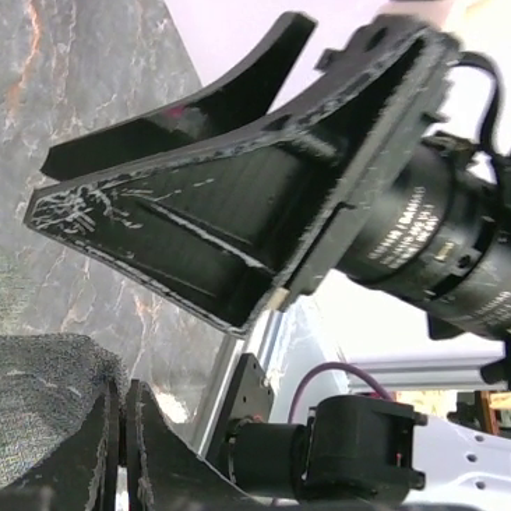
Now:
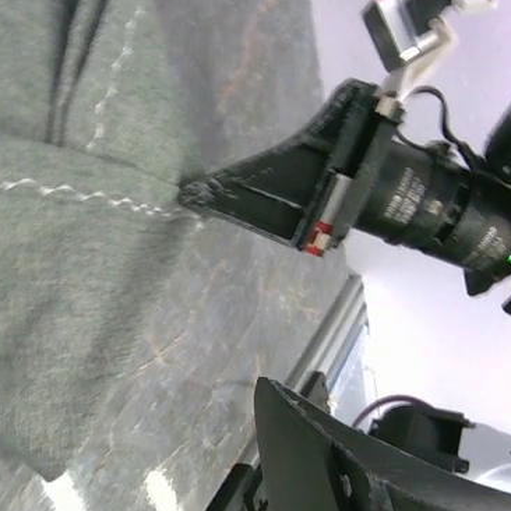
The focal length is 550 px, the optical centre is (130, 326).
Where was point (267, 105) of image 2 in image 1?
[88, 79]
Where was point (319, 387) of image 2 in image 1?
[250, 371]
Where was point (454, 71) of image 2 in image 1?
out of view
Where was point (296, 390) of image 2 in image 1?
[223, 389]
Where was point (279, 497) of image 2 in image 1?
on the gripper
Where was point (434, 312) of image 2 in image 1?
hidden
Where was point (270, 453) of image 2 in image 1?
on the gripper
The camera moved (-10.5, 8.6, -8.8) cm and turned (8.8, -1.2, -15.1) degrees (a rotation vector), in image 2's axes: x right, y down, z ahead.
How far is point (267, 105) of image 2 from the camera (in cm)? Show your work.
In image 1: (88, 79)
Lens distortion: small
With the camera's turn undone = (88, 79) rotated by (-8.8, 1.2, 15.1) degrees = (153, 173)
Shift in x = 153 - 267 = -114 px
Pixels from centre = 153 - 130 = 23 px
Depth = (focal length · move right - pixels from centre · move ahead) / shift = (550 · (-10.5) - 23 · (-8.8)) / (-114) = (-5775 - (-202.4)) / (-114) = -5572.6 / (-114) = 48.9 cm
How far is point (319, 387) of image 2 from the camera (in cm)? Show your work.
In image 1: (250, 371)
Lens distortion: small
With the camera's turn undone = (250, 371) rotated by (-8.8, 1.2, 15.1) degrees = (238, 490)
Shift in y = 490 - 387 = 103 px
Pixels from centre = 490 - 326 = 164 px
Depth = (focal length · move down - pixels from centre · move ahead) / shift = (550 · 8.6 - 164 · (-8.8)) / 103 = (4730 - (-1443.2)) / 103 = 6173.2 / 103 = 59.9 cm
